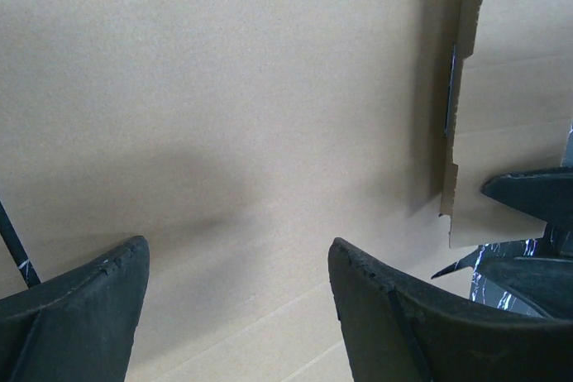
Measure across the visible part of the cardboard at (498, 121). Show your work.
Real span ≈ 6.3 cm
Edge pixels: (453, 117), (570, 128)
Span in the image = √((570 − 453)² + (128 − 117)²) = 118 px
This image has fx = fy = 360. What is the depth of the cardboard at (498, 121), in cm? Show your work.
Distance from the camera = focal length × real span / span in the image = 360 × 6.3 / 118 = 19.2 cm
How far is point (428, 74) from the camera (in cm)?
21.1
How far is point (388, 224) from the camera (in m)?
0.24
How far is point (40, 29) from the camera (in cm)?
10.9
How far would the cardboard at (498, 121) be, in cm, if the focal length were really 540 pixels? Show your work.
Distance from the camera = focal length × real span / span in the image = 540 × 6.3 / 118 = 28.8 cm
